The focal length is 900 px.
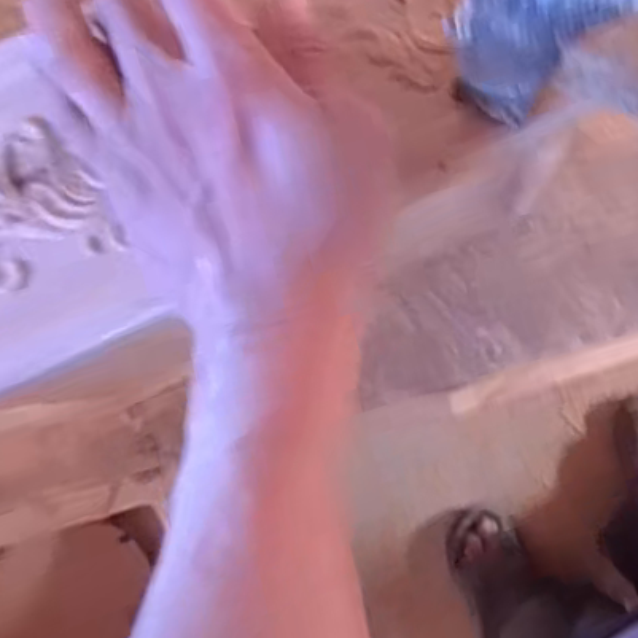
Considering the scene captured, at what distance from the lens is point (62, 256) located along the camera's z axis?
0.375 metres

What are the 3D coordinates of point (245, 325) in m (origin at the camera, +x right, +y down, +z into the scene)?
(-0.023, 0.001, 0.317)

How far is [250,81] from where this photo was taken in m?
0.304

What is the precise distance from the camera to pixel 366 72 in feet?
1.192

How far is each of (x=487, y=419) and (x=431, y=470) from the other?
0.113 meters

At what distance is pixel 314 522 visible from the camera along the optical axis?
29.5 centimetres

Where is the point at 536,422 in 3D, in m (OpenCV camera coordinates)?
(0.332, 0.155, 1.371)

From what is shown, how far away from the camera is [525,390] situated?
1373 mm

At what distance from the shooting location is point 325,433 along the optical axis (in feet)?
1.007

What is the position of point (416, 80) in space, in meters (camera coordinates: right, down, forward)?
(0.039, -0.097, 0.357)

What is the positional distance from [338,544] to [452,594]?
1.151 metres

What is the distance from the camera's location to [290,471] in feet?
0.969

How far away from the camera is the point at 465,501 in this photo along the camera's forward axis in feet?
4.583

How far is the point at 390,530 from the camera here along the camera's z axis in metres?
1.413
